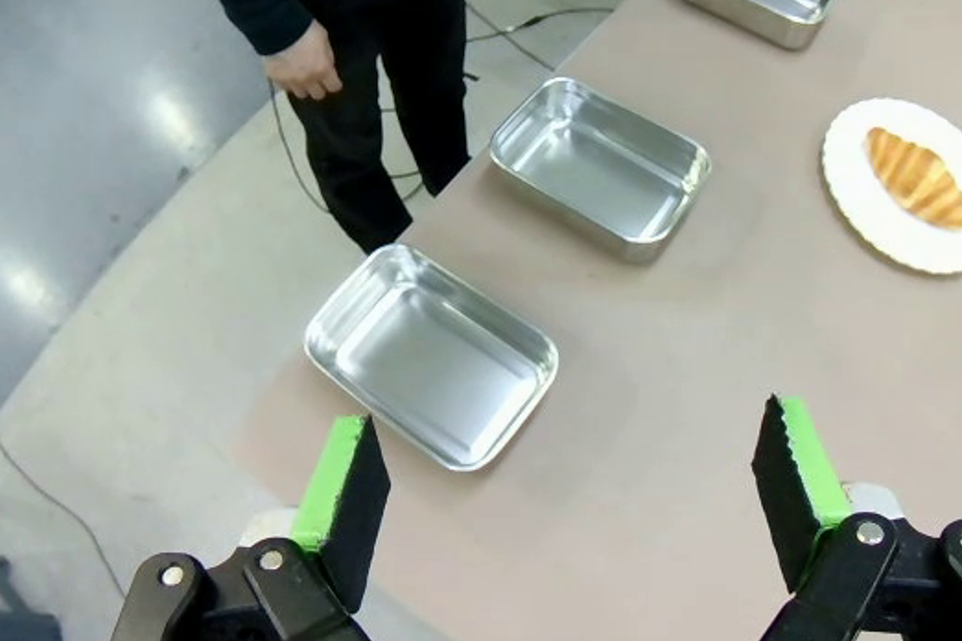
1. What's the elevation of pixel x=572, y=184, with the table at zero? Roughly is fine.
0 centimetres
